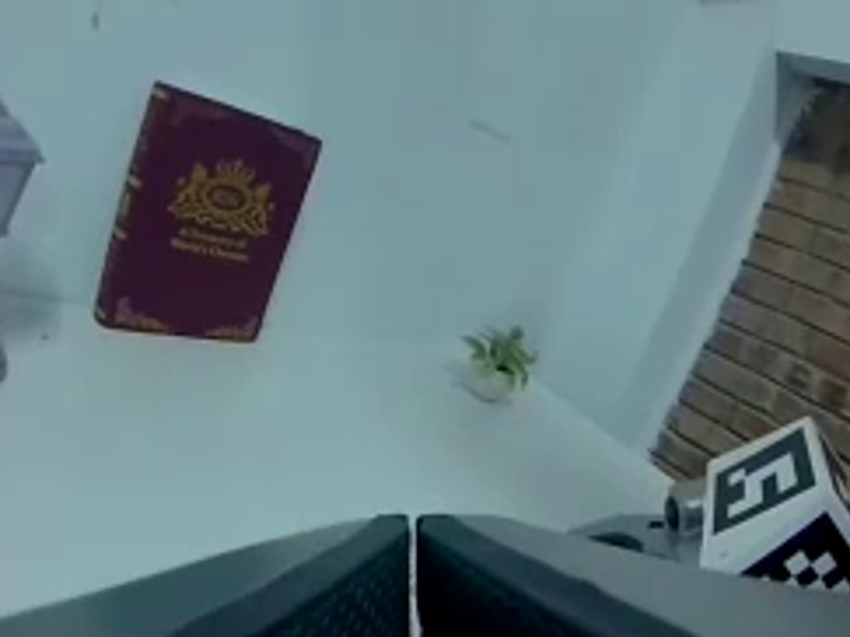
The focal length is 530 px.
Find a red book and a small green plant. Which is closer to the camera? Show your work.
Red book: pixel (215, 176), depth ≈ 45.1 cm
Small green plant: pixel (494, 351), depth ≈ 60.4 cm
Comparison: 45.1 < 60.4
Closer to the camera: red book
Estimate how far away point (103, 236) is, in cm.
45.0
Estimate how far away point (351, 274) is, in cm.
62.4
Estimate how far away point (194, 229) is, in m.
0.457
